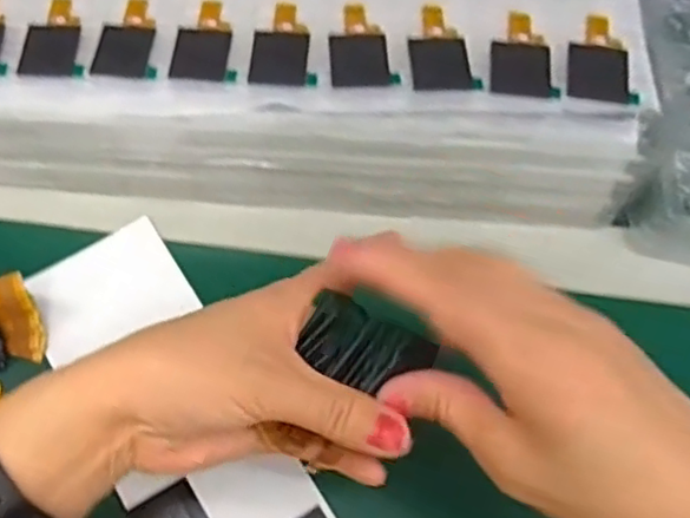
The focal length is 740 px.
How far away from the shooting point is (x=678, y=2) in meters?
0.499

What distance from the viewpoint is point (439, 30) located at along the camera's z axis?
38.3 cm

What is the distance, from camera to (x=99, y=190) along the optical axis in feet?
1.336

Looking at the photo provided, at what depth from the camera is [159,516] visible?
0.338 m

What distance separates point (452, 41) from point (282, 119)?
0.296ft

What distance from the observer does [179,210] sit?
40.6 centimetres

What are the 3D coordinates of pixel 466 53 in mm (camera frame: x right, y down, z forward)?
(54, -97, 377)

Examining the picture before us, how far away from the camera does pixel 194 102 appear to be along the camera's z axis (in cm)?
35.5

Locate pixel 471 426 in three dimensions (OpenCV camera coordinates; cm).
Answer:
(4.0, 5.7, 25.4)

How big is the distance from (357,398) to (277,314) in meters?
0.043

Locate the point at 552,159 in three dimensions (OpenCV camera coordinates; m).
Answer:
(0.097, -0.047, 0.389)

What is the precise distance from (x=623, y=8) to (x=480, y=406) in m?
0.245

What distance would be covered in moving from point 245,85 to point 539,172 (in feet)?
0.499

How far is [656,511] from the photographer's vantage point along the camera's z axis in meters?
0.227

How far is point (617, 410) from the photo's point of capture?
230 millimetres

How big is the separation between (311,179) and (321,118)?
3.6cm

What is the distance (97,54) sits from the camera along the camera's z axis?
0.357 metres

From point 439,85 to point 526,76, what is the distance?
1.63 inches
